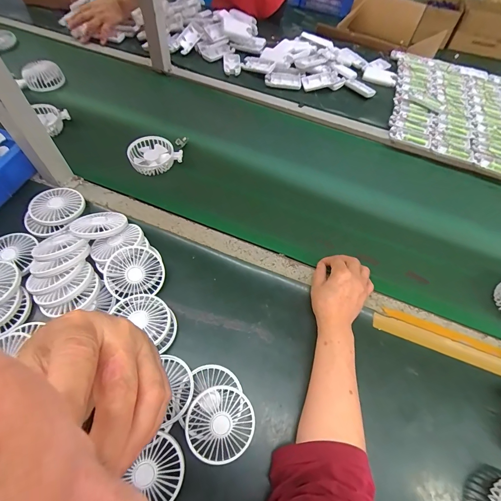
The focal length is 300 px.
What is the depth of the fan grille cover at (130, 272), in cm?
47.3
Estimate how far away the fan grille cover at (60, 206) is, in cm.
54.6
